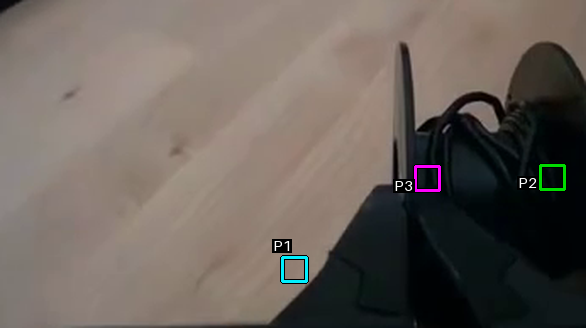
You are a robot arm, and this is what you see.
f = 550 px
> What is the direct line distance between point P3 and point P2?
Approximately 3.2 centimetres
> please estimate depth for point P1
Approximately 22.2 centimetres
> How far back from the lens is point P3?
Approximately 12.8 centimetres
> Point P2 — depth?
Approximately 13.0 centimetres
